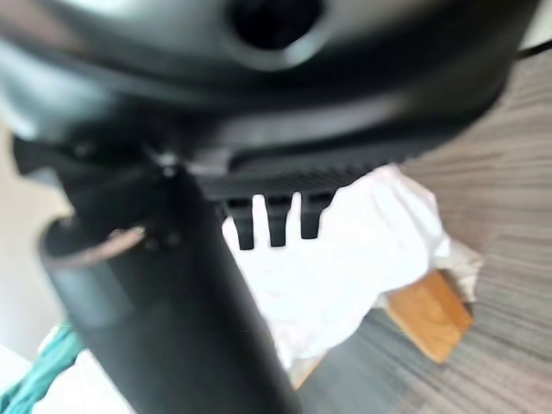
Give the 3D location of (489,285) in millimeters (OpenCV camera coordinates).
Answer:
(574, 186, 697)

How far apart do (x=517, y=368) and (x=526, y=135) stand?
2.061ft

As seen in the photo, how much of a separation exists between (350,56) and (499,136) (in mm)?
1061

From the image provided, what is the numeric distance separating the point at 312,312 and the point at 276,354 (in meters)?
0.455

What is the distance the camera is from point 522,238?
2.153 feet

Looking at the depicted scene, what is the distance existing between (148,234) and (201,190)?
0.016 m

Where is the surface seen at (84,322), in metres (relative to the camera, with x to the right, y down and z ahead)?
(-0.039, 0.022, 0.053)

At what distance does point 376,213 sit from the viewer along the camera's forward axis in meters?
0.477

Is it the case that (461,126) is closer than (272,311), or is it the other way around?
(461,126)

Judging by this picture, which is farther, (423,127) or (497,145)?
(497,145)

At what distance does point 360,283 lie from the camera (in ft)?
1.679

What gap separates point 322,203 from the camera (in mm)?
116

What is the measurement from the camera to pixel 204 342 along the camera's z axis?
0.060 meters

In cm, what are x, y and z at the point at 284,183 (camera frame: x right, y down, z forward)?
(0.3, -0.9, 7.5)

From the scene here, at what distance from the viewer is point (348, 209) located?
18.86 inches

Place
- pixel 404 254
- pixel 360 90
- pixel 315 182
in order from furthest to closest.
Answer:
pixel 404 254 > pixel 315 182 > pixel 360 90

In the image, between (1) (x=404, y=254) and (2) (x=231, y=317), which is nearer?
(2) (x=231, y=317)

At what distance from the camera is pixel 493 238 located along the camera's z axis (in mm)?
721

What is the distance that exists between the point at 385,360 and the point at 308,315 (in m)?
0.462

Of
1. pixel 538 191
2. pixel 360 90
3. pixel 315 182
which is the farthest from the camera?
pixel 538 191

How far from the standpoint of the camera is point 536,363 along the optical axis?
1.810ft

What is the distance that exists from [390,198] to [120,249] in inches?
19.13

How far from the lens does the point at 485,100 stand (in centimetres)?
5.4
